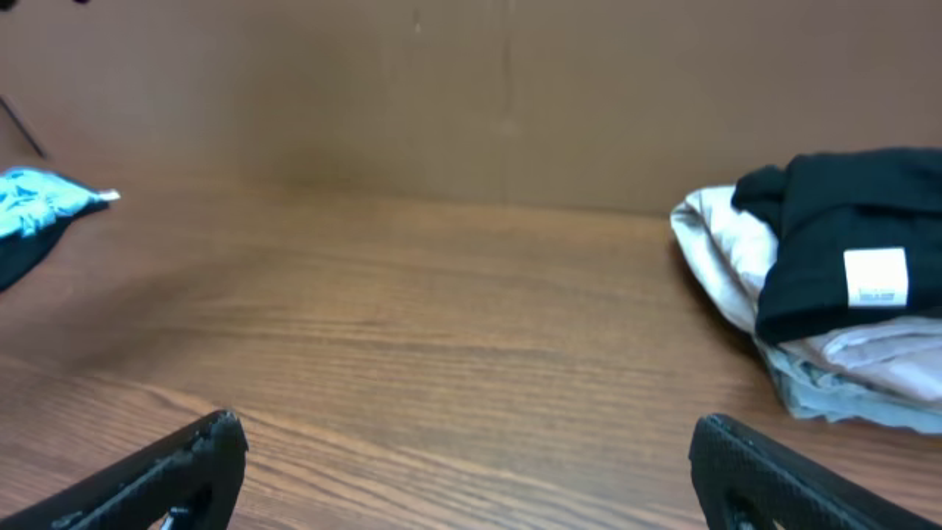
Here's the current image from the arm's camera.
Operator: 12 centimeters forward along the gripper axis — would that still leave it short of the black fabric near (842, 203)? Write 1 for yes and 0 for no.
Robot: 1
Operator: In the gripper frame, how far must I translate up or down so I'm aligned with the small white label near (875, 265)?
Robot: down by 4.2 centimeters
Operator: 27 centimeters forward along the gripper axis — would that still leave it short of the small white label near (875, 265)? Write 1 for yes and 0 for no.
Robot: 0
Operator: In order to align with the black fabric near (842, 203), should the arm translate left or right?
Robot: right
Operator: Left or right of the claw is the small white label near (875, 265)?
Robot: right
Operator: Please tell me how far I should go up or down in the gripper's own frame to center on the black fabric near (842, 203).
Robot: down by 2.6 centimeters
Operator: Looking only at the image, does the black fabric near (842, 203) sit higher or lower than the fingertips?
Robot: higher
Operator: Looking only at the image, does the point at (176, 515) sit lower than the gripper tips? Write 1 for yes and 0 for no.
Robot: 1
